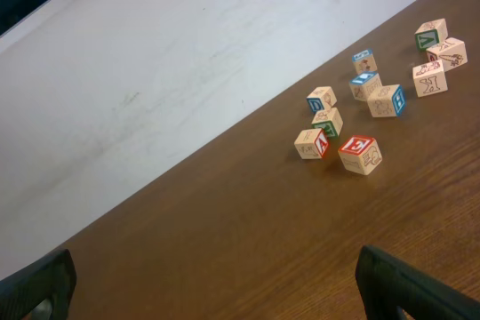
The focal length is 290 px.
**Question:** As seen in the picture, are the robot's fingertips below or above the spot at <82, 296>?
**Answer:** above

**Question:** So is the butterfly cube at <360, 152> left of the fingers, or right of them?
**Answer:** right

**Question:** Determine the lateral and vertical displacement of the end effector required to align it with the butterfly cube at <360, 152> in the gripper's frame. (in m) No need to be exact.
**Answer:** 0.15 m right, then 0.06 m down

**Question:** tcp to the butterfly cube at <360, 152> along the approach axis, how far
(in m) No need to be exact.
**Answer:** 0.21 m

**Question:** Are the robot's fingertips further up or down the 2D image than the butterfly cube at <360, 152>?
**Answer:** down

